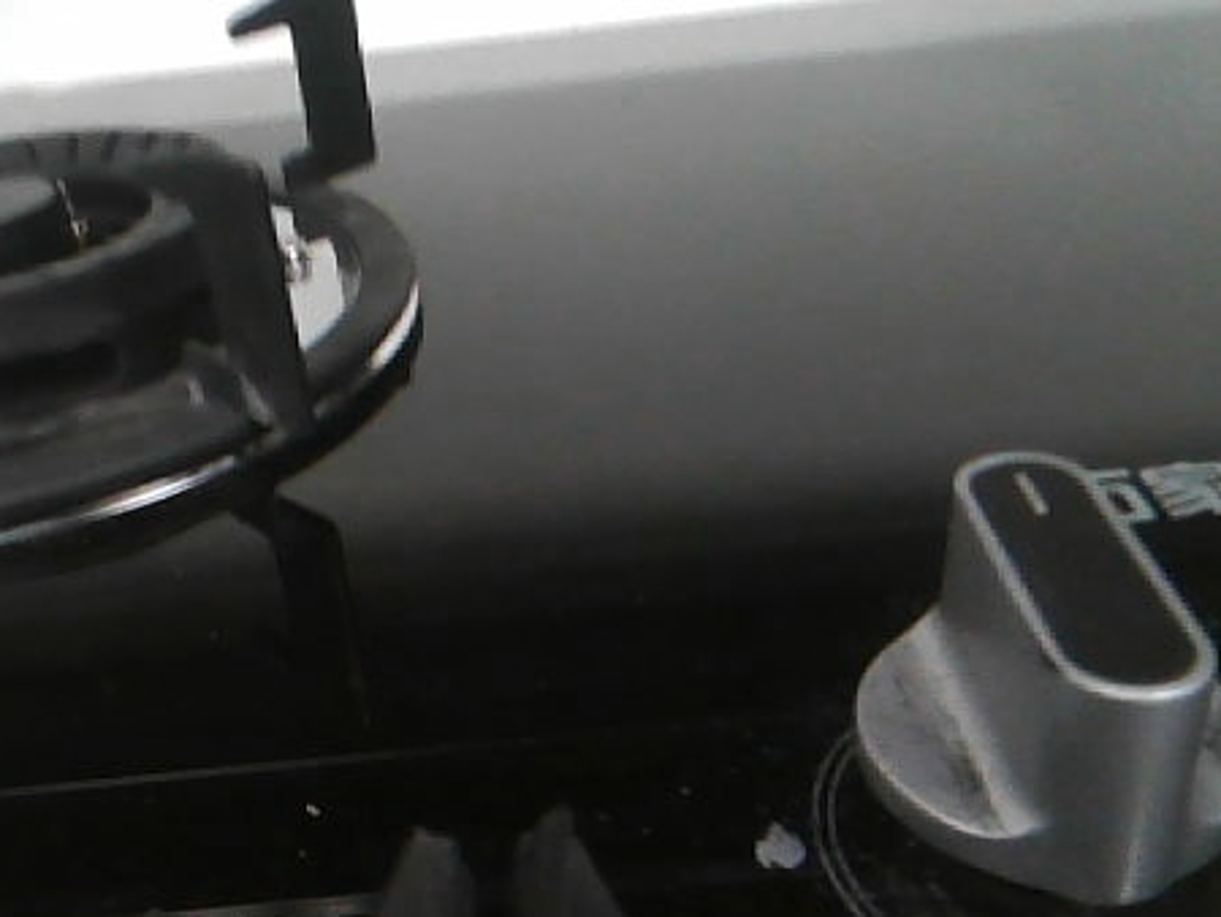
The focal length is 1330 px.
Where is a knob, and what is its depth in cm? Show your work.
Location: (1054, 736)
Edge pixels: (996, 871), (1144, 551)
Size in pixels = sqrt((1144 - 996)^2 + (871 - 551)^2) = 353 px
Physical size: about 3.6 cm
Distance = focal length * physical size / size in pixels = 1330 * 3.6 / 353 = 13.6 cm
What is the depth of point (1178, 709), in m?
0.123
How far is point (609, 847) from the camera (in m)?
0.168
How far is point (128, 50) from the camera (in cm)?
54.7
